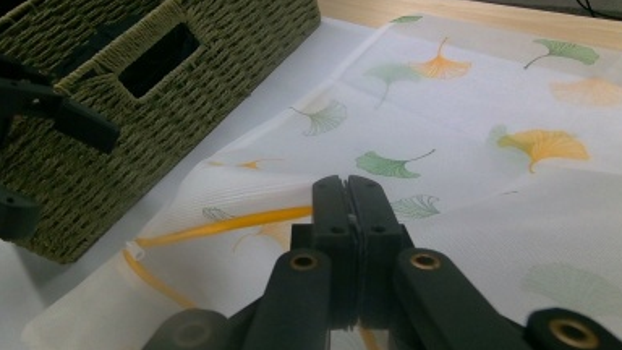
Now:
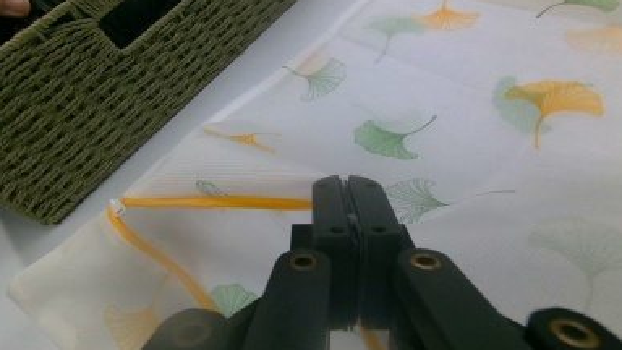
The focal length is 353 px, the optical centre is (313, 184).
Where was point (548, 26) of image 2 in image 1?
[535, 77]
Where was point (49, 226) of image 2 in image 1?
[66, 264]
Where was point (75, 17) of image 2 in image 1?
[98, 72]
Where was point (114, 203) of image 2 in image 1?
[130, 245]
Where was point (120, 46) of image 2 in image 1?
[137, 95]
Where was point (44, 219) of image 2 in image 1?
[62, 258]
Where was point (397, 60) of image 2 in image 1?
[396, 107]
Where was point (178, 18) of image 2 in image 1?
[191, 67]
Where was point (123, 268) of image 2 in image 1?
[139, 307]
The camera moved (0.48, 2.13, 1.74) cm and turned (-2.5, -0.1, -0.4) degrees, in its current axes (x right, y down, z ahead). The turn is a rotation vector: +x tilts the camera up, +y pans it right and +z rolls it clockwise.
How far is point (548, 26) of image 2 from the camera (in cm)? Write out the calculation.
Same point in image 1: (535, 77)
Lens distortion: small
Corrected for the turn = (535, 77) rotated by (2.5, 0.1, 0.4) degrees = (540, 61)
Shift in y = 61 - 26 = 35 px
Pixels from centre = 61 - 184 = -123 px
Depth = (focal length * move down - pixels from centre * move ahead) / shift = (353 * 2.13 - (-123) * 1.74) / 35 = (751.89 - (-214.02)) / 35 = 965.91 / 35 = 27.6 cm
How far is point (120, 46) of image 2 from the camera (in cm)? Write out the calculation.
Same point in image 1: (137, 95)
Lens distortion: small
Corrected for the turn = (137, 95) rotated by (2.5, 0.1, 0.4) degrees = (136, 77)
Shift in y = 77 - 46 = 31 px
Pixels from centre = 77 - 184 = -107 px
Depth = (focal length * move down - pixels from centre * move ahead) / shift = (353 * 2.13 - (-107) * 1.74) / 31 = (751.89 - (-186.18)) / 31 = 938.07 / 31 = 30.3 cm
